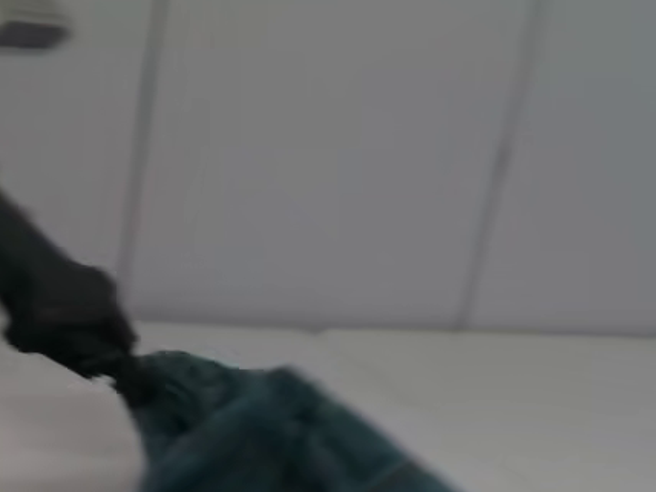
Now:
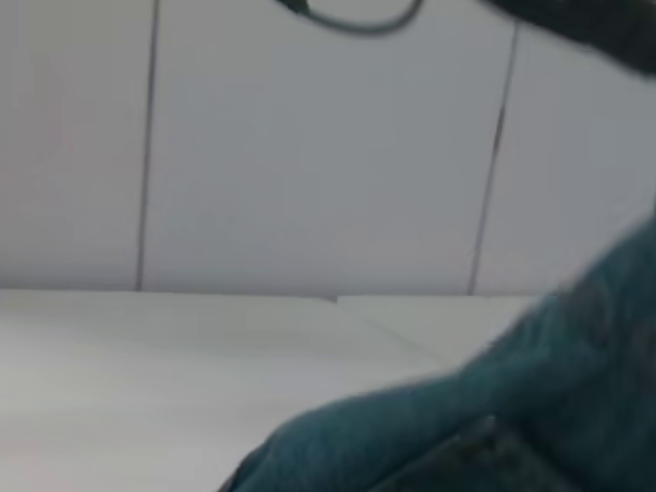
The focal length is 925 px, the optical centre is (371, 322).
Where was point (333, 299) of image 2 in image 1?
[316, 333]
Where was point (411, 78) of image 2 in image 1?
[411, 111]
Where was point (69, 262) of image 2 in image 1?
hidden
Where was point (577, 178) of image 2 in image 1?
[577, 216]
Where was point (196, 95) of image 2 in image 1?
[188, 121]
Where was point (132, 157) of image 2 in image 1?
[119, 181]
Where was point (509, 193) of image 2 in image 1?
[507, 230]
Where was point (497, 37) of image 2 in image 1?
[501, 72]
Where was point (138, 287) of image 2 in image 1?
hidden
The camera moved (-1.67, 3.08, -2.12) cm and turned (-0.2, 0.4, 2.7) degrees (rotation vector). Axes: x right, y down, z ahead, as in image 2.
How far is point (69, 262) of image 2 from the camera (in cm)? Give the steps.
Match in image 1: hidden, so can't triangulate
Depth ≈ 81.3 cm
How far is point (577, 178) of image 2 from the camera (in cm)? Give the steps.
Match in image 1: (577, 216)
Lens distortion: small
With the camera's turn undone = (577, 216) rotated by (0.2, -0.4, -2.7) degrees = (565, 203)
Parallax in y = 203 - 178 = 25 px
Pixels from centre = 203 - 322 = -119 px
Depth = (focal length * move down - pixels from centre * move ahead) / parallax = (925 * 3.08 - (-119) * (-2.12)) / 25 = (2849 - 252.28) / 25 = 2596.72 / 25 = 103.9 cm
